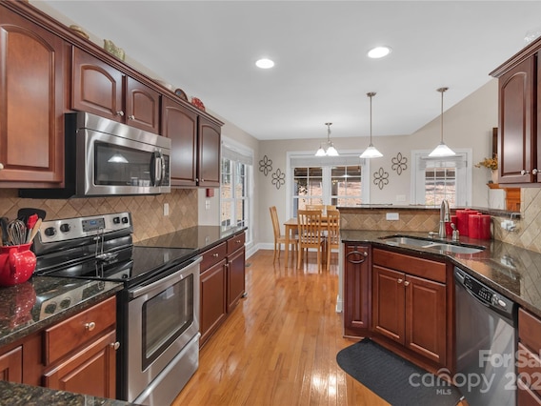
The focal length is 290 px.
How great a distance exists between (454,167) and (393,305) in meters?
4.50

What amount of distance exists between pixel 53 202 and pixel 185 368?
4.37 feet

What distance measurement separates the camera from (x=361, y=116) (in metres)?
4.47

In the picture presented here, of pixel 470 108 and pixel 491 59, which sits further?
pixel 470 108

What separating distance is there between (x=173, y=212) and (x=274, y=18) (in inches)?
79.1

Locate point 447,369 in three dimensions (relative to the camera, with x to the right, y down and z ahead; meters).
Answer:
(1.18, 1.11, 1.97)

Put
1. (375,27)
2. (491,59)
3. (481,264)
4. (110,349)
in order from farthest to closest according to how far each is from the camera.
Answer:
(491,59) > (375,27) > (481,264) > (110,349)

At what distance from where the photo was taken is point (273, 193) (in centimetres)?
655

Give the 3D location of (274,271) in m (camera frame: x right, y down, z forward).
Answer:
(0.07, 1.10, 4.76)

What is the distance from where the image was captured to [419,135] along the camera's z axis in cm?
582

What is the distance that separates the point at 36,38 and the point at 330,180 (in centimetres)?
554

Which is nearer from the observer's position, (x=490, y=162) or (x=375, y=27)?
(x=375, y=27)

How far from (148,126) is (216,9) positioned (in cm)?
91

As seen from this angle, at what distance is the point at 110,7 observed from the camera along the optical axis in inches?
71.7

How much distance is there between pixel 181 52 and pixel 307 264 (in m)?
3.81

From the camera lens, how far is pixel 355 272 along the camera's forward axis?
8.33 ft

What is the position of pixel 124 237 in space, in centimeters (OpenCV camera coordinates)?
(-110, 26, 222)

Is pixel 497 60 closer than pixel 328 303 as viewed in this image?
Yes

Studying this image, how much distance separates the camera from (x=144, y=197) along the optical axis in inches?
101

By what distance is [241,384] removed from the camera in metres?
2.00

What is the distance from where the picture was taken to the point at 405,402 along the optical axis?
5.96 ft

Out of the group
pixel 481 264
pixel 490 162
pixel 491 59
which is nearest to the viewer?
pixel 481 264

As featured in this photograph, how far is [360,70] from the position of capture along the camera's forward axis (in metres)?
2.74
